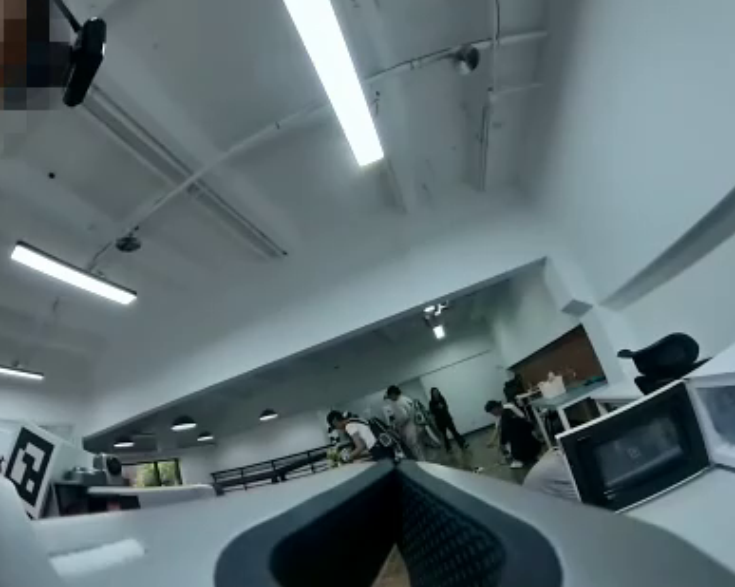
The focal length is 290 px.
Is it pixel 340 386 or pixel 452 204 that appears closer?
pixel 452 204

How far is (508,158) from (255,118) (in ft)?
7.748

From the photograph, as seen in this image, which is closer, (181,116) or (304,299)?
(181,116)

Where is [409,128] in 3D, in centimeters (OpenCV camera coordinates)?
(33.8, -147.6, 237.5)

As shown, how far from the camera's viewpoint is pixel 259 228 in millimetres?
3142

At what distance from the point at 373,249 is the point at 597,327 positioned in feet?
8.039

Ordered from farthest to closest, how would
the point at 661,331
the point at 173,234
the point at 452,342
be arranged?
1. the point at 452,342
2. the point at 173,234
3. the point at 661,331

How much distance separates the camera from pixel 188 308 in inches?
147.53

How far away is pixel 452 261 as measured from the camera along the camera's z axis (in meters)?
2.872

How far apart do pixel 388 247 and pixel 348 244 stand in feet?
1.572

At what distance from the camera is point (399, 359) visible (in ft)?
15.795

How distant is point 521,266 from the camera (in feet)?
8.657

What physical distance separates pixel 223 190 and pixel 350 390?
11.940ft

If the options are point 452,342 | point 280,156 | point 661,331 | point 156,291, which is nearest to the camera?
point 661,331

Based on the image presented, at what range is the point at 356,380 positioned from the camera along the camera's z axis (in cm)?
486.1

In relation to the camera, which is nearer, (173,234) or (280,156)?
(280,156)

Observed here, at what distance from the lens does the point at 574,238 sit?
2.237 meters

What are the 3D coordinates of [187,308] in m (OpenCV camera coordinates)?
(-2.528, 0.172, 3.758)

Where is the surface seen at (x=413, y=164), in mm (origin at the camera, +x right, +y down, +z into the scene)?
(437, -1316, 2780)

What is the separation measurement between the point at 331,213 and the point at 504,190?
196.9cm

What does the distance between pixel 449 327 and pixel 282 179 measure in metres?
3.554

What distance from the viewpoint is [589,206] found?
1.852 m

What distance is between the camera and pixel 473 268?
2.775 meters
